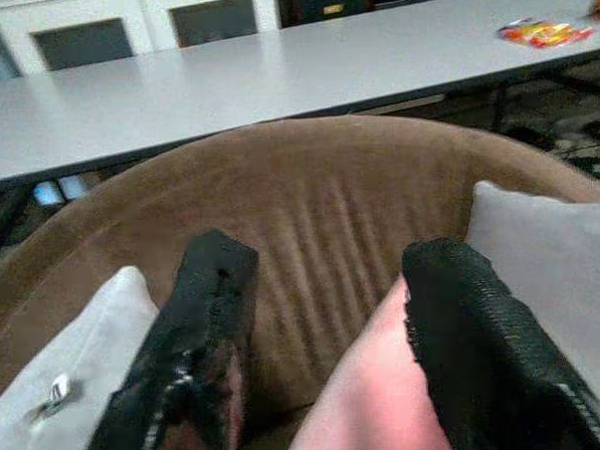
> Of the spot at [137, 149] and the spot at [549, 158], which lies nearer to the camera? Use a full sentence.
Of the spot at [137, 149] and the spot at [549, 158], nearest the camera position is the spot at [549, 158].
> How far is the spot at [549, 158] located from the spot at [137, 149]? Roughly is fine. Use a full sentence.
Between the spot at [549, 158] and the spot at [137, 149], the distance is 552 millimetres.
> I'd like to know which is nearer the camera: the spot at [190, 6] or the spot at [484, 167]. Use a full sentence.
Of the two, the spot at [190, 6] and the spot at [484, 167], the one nearest the camera is the spot at [484, 167].
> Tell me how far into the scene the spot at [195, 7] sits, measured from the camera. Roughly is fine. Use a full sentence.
The spot at [195, 7] has a depth from the camera of 1080 millimetres.
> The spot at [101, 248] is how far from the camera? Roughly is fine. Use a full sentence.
By my estimate, the spot at [101, 248] is 449 millimetres from the camera.
